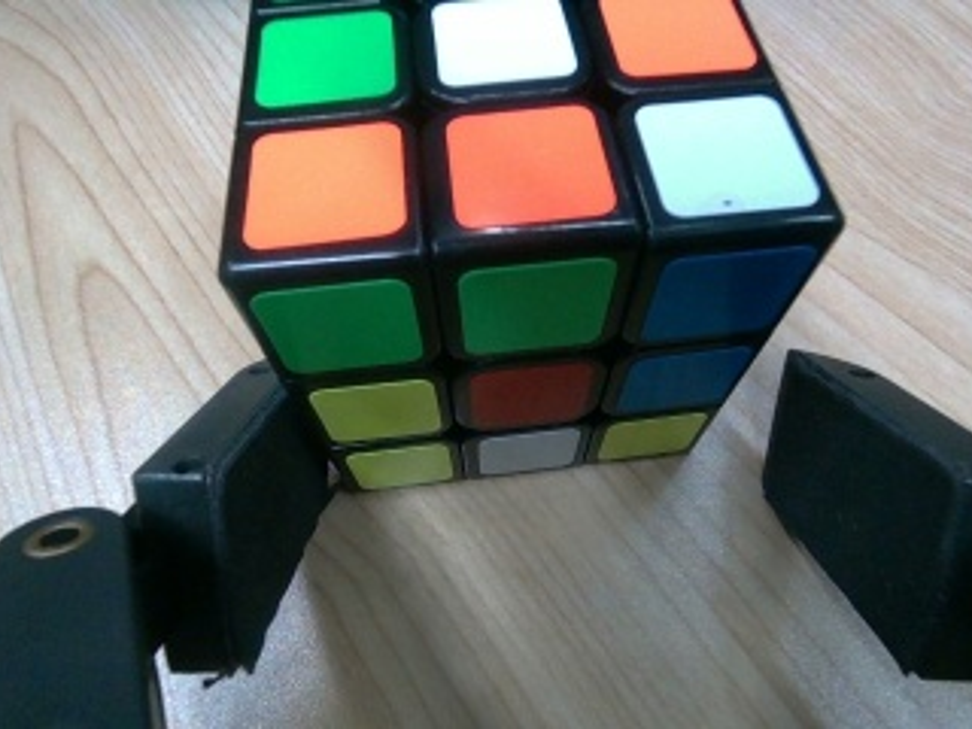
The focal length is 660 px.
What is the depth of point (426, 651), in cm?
9.3
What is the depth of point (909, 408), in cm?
7.2
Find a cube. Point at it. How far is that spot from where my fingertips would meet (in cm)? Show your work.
Where the fingertips would meet: pixel (534, 402), depth ≈ 11.2 cm
Cube: pixel (508, 198), depth ≈ 5.4 cm
Ahead = object depth − fingertip depth = 5.4 − 11.2 = -5.8 cm
Right of the fingertips ≈ -0.7 cm
Down from the fingertips ≈ -2.0 cm
Straight-line distance = √(ahead² + right² + down²) = √((-5.8)² + (-0.7)² + (-2.0)²) = 6.2 cm
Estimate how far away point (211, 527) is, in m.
0.06
